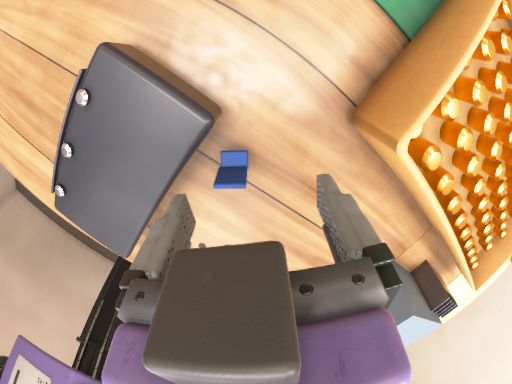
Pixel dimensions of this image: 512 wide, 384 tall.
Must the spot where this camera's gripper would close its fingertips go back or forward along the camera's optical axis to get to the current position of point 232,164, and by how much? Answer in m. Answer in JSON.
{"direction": "forward", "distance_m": 0.068}

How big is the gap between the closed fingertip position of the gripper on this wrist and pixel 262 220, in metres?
0.118

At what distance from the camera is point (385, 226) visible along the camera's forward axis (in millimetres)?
284

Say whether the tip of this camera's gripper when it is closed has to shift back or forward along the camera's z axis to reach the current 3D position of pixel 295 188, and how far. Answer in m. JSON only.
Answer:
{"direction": "forward", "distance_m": 0.090}

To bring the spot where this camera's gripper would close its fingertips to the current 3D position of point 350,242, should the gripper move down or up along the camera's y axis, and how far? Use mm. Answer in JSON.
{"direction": "down", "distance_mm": 17}

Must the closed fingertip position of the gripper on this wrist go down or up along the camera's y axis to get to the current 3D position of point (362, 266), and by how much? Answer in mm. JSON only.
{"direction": "down", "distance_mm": 20}

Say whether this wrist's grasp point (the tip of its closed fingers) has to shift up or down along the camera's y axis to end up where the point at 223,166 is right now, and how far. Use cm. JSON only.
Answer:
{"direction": "up", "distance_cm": 3.1}

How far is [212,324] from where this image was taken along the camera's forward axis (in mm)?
36

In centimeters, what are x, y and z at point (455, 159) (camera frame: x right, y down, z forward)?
(26.5, -4.3, 19.9)

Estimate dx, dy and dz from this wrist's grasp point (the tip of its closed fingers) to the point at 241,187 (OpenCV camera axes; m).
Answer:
(-0.009, -0.010, 0.020)

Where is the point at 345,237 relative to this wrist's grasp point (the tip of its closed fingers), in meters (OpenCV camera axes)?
(0.044, 0.015, -0.065)

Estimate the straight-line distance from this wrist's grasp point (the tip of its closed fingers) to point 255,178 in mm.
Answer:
85

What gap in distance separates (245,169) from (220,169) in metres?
0.024

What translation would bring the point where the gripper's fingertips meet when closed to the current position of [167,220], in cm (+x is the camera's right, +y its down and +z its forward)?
(-5.2, 1.2, -3.2)

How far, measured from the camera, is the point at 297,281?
0.219ft

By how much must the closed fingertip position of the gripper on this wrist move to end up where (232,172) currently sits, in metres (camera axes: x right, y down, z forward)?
(-0.019, -0.024, 0.037)

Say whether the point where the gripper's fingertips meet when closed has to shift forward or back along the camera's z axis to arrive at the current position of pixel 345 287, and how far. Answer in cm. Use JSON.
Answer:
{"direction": "back", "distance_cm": 9.8}

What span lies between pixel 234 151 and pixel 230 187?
0.056 m

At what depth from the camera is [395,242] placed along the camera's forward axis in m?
0.304

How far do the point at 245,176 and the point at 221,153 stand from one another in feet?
0.159
